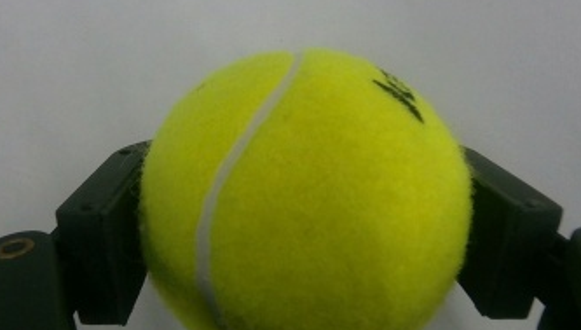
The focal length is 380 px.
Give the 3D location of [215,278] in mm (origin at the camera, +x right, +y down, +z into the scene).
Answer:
(-12, 18, 60)

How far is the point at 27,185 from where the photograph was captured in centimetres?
11.6

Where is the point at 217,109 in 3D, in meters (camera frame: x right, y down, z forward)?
(-0.013, -0.010, 0.065)

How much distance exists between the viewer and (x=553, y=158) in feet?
0.385

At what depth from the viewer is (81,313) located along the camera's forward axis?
0.072m

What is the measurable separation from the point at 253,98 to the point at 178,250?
2.9 centimetres

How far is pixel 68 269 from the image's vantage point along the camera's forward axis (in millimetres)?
69

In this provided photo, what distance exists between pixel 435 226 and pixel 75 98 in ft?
0.377

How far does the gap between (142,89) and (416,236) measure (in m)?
0.097

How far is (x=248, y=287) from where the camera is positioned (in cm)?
6.0

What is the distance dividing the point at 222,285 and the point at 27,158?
0.319 feet

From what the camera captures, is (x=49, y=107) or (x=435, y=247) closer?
(x=435, y=247)

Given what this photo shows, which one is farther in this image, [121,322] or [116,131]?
[116,131]

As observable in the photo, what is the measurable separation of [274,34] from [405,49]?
0.042m

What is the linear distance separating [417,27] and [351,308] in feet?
0.316

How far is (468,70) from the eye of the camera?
12.1 cm

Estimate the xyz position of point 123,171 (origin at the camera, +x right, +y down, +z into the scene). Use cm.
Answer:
(-3.8, 0.2, 8.3)

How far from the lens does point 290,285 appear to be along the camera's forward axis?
0.060 metres

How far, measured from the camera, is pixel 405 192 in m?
0.061

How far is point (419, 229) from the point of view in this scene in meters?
0.062
